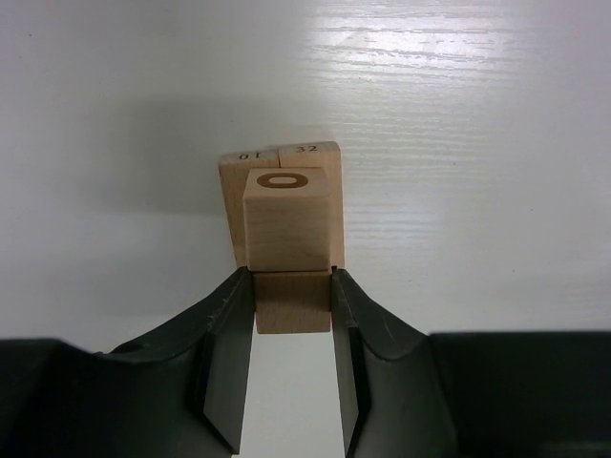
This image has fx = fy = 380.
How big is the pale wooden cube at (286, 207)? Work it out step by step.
True span: about 3.9 cm
Endpoints: (286, 169), (286, 271)
Apparent span = 271 - 169 = 102 px
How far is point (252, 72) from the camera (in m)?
0.144
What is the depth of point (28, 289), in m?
0.181
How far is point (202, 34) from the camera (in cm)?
13.7
